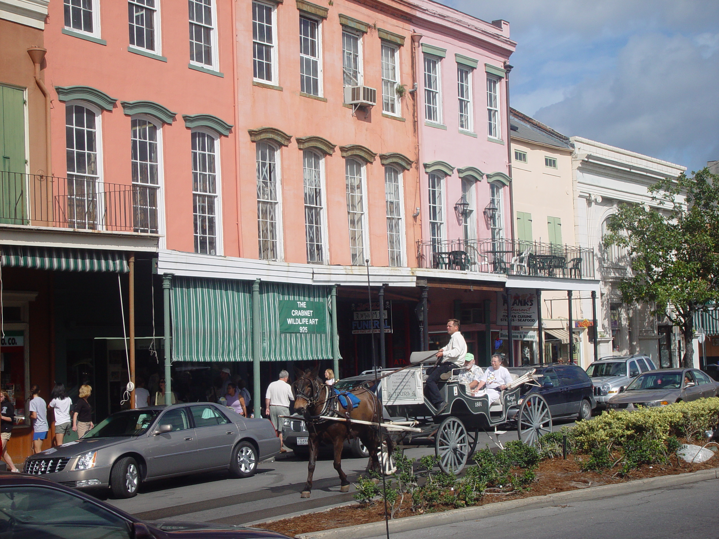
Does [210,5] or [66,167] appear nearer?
[66,167]

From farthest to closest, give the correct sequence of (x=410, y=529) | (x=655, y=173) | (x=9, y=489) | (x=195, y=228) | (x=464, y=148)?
(x=655, y=173) > (x=464, y=148) > (x=195, y=228) > (x=410, y=529) > (x=9, y=489)

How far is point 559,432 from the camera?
13453 mm

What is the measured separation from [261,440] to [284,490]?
2559 millimetres

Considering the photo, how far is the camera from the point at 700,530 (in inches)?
335

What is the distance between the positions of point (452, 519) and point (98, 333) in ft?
35.3

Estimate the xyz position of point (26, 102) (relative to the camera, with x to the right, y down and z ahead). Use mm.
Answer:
(-6610, -3312, 16031)

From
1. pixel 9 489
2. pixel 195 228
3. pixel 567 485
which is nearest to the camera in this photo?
pixel 9 489

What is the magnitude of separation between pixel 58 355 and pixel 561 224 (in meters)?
21.8

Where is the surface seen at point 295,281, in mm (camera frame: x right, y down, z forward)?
(-1577, 289, 20031)

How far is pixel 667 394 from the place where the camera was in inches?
764

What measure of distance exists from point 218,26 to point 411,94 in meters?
7.36

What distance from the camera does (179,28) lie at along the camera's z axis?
62.7 feet

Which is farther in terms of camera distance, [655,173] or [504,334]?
[655,173]

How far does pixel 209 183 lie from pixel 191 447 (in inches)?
311

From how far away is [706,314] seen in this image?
40969mm

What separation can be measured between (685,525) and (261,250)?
13.6 m

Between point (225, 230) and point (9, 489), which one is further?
point (225, 230)

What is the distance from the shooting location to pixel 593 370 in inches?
1011

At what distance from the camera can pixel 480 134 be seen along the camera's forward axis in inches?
1094

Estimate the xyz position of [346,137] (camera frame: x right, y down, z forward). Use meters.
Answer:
(-0.37, -3.75, 22.98)

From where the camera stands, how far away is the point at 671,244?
105 feet

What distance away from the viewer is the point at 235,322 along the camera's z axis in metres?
18.6
